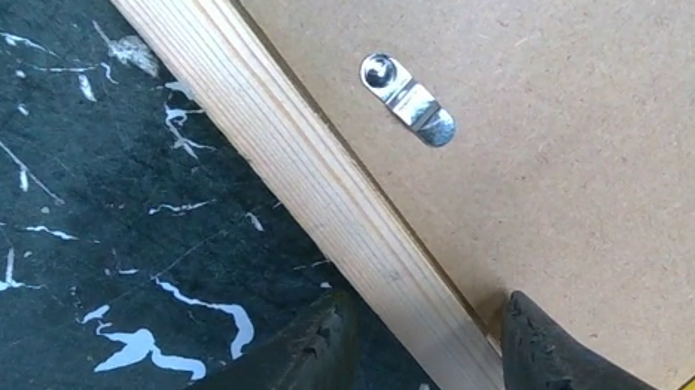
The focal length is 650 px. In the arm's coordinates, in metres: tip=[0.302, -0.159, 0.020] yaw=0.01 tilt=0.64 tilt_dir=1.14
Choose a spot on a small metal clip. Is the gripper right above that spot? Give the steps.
Small metal clip: at (387, 78)
Spot straight below the gripper: (424, 301)
Error right in the image ≈ -0.008 m
Error up in the image ≈ 0.051 m
Image right, in the arm's axes = (cos(yaw), sin(yaw)) = (cos(0.01), sin(0.01)) = (1.000, 0.010)
Image up, in the arm's axes = (-sin(yaw), cos(yaw)) = (-0.010, 1.000)
Move = error right × image right + error up × image up = -0.008 × (1.000, 0.010) + 0.051 × (-0.010, 1.000) = (-0.009, 0.051) m
Goal = tip + move = (0.302, -0.159) + (-0.009, 0.051) = (0.293, -0.108) m
Length of the move = √((-0.009)² + 0.051²) = 0.052 m
Lined up (within 0.02 m)? 0.052 ≥ 0.02, so no
